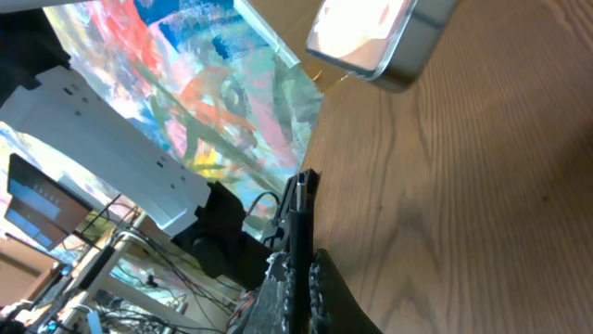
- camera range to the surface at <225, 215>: 366 millimeters.
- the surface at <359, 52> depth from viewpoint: 72 millimeters.
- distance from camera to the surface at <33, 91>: 248 millimeters.
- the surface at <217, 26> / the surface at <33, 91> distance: 649 millimeters.
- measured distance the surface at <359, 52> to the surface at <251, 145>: 1038 millimeters.
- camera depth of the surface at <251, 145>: 1096 millimeters.
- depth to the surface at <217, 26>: 814 millimeters.
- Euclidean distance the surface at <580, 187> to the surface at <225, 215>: 342 millimeters.
